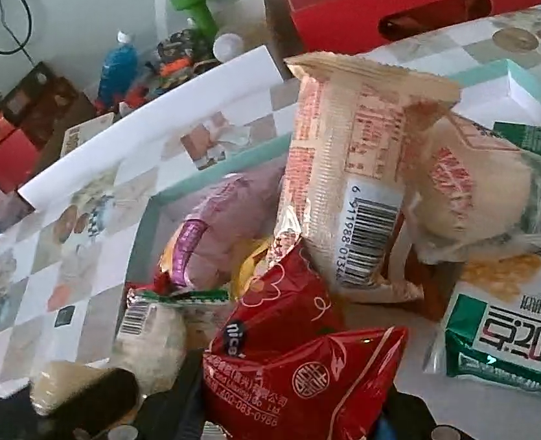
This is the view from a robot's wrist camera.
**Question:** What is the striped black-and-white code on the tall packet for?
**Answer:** Scanning at a checkout

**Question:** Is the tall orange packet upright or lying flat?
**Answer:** Upright

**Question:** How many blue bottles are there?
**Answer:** One

**Question:** Quick one: depth of the green-white packet seen at x=519, y=336, in centimeters? Reply in plain English.
**Answer:** Looking through the camera, the green-white packet seen at x=519, y=336 is about 12.0 cm away.

**Question:** What is the distance between the camera and the point at x=389, y=173, in centimeters? Reply in plain English.
**Answer:** The point at x=389, y=173 is at a depth of 12.4 cm.

